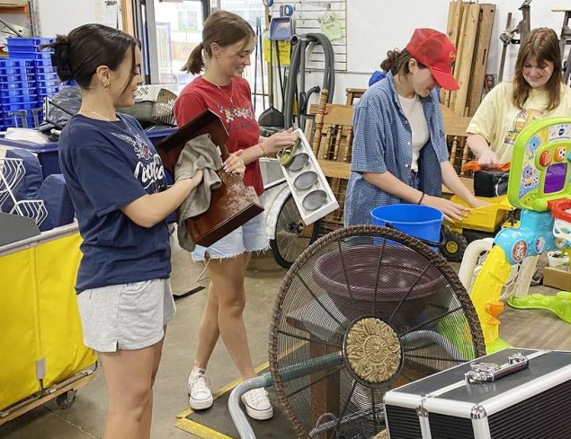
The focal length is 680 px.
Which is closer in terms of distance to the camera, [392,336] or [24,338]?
[392,336]

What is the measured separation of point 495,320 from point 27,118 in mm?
5576

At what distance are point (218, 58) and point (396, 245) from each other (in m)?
1.29

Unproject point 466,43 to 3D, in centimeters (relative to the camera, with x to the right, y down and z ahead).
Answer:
(127, -123, 472)

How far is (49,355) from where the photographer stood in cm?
282

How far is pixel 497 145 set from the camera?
2.97 metres

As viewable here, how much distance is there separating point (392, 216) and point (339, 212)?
337 cm

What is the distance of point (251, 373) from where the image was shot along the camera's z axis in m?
2.89

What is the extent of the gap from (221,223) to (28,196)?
175 centimetres

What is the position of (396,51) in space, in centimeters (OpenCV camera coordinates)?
(39, -59, 238)

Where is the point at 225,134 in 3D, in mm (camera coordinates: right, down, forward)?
(-178, -254, 2025)

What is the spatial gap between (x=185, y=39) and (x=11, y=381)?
5175mm

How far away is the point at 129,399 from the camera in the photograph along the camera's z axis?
2.02m

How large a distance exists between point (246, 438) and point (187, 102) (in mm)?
1365

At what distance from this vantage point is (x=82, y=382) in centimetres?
303

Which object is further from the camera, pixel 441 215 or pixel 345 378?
pixel 441 215

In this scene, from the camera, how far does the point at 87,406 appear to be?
124 inches

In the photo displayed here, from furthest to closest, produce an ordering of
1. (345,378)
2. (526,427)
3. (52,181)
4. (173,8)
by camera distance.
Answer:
(173,8) → (52,181) → (345,378) → (526,427)

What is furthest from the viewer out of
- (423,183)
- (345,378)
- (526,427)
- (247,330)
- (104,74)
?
(247,330)

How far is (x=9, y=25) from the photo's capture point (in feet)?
25.1

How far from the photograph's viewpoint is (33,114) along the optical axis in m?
6.24

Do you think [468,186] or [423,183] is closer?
[423,183]

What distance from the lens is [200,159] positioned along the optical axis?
1942 mm
